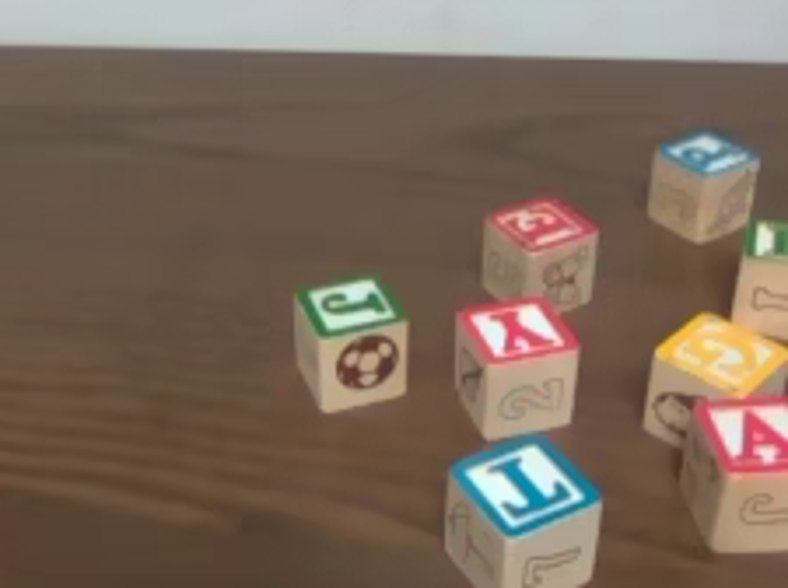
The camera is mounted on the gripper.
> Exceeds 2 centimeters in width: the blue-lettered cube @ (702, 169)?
yes
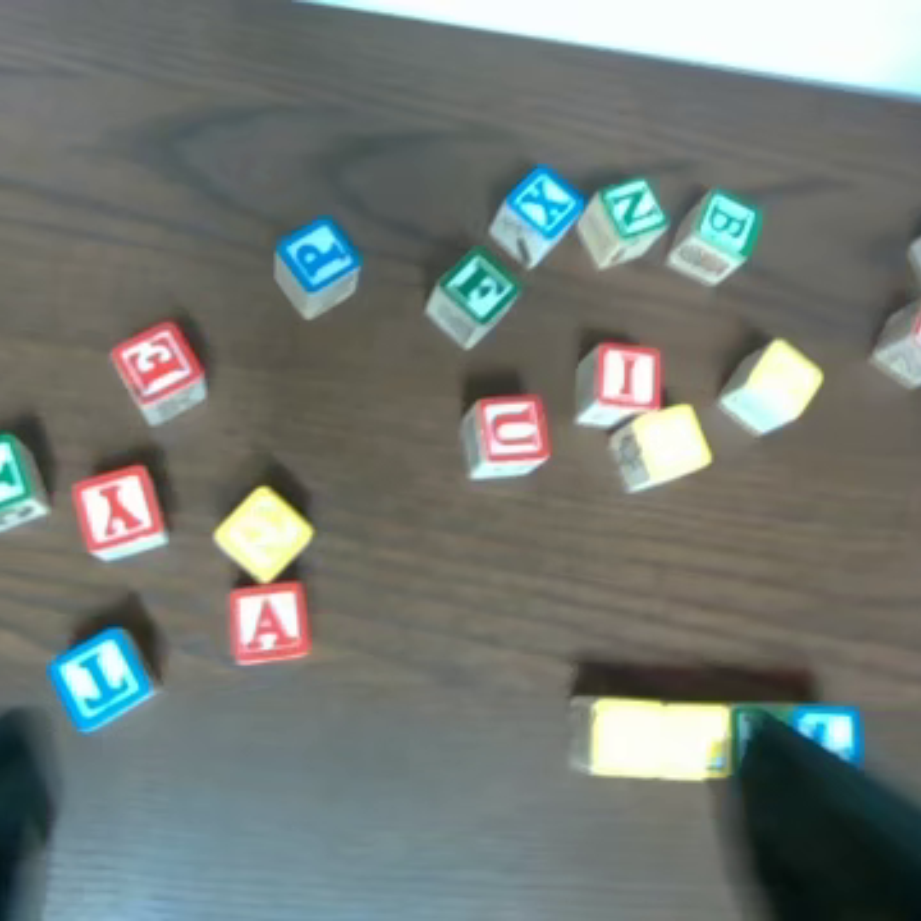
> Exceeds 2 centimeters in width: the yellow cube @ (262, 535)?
yes
